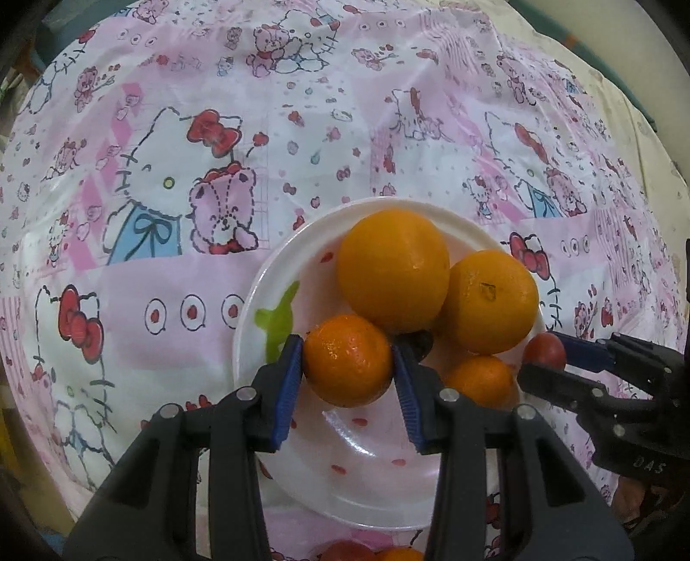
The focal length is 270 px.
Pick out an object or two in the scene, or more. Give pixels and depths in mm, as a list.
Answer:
- small tangerine (347,360): 101 mm
- dark fruit (420,342): 140 mm
- white plate (345,483): 108 mm

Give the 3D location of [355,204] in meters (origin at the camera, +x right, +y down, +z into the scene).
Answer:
(0.005, -0.041, 0.149)

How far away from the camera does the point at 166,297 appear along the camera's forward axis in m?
0.117

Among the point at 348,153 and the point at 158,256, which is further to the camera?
the point at 348,153

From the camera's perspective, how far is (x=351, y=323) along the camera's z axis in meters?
0.113

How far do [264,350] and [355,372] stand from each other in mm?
48

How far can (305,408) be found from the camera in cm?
12.5

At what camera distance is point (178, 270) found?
0.404 feet

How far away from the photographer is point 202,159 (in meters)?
0.146

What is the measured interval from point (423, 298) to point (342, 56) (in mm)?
255

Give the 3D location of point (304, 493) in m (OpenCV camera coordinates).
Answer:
(-0.020, 0.101, 0.092)

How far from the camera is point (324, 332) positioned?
0.357ft

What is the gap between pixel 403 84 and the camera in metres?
0.189

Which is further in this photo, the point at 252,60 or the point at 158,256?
the point at 252,60

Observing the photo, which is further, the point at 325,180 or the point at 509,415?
the point at 325,180

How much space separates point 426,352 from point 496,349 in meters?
0.041

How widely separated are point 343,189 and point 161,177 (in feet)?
0.403

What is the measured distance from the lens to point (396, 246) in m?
0.115
